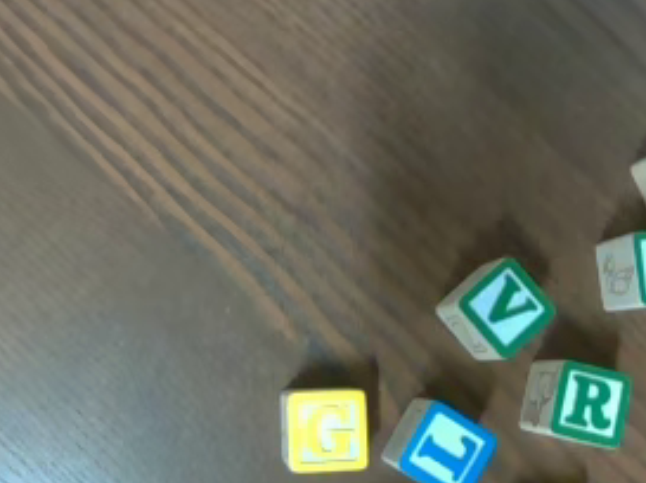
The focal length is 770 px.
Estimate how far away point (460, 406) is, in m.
0.327
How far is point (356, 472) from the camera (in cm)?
32.1
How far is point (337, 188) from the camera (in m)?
0.330
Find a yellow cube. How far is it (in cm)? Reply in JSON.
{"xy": [325, 415], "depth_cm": 29.2}
